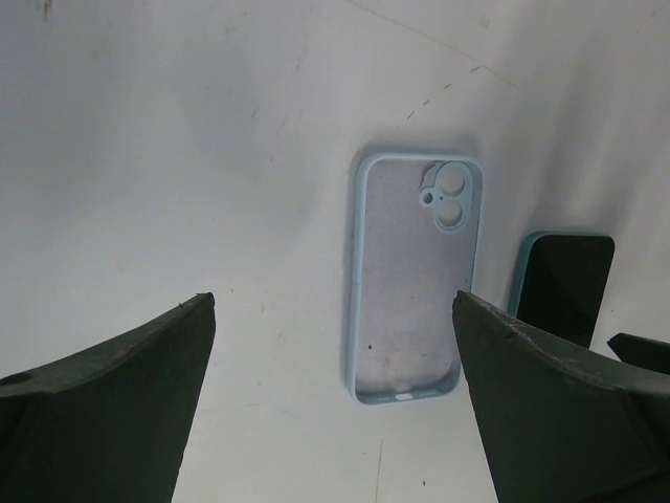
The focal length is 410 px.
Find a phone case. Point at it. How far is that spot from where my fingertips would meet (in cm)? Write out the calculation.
Where the fingertips would meet: at (328, 297), depth ≈ 14.9 cm
Phone case: at (417, 199), depth ≈ 23.6 cm
Forward = object depth - fingertip depth = 23.6 - 14.9 = 8.7 cm
Right of the fingertips ≈ 5.1 cm
Down from the fingertips ≈ -4.7 cm
Straight-line distance = √(forward² + right² + down²) = √(8.7² + 5.1² + (-4.7)²) = 11.1 cm
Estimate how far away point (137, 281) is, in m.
0.203
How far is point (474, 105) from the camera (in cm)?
23.1
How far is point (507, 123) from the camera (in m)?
0.240
